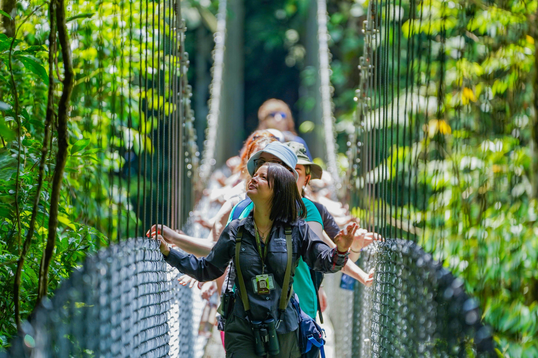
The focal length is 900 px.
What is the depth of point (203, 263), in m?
4.373
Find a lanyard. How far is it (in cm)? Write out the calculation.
Location: (259, 247)
Edges: (253, 220), (263, 274)
Apparent size = √((263 - 253)² + (274 - 220)²) = 55 px
Physical size ≈ 26.0 cm
Distance = focal length · physical size / apparent size = 900 · 26.0 / 55 = 425.5 cm
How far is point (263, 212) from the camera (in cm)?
434.6
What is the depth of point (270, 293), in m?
4.235
